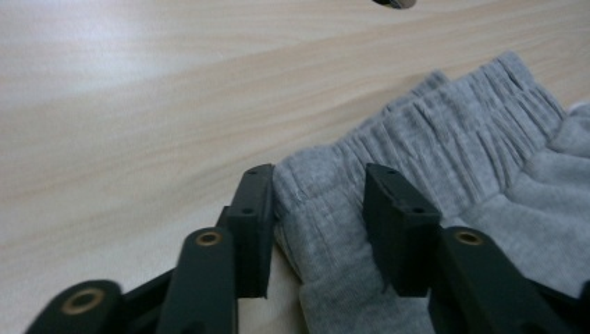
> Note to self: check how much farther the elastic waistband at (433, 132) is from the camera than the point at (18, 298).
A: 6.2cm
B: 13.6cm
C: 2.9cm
A
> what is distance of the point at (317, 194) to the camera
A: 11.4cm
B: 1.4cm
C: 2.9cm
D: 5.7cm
A
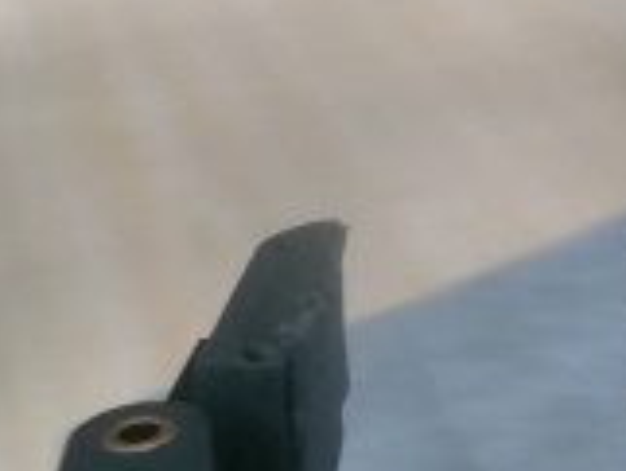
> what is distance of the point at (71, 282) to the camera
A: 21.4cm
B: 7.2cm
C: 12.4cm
A
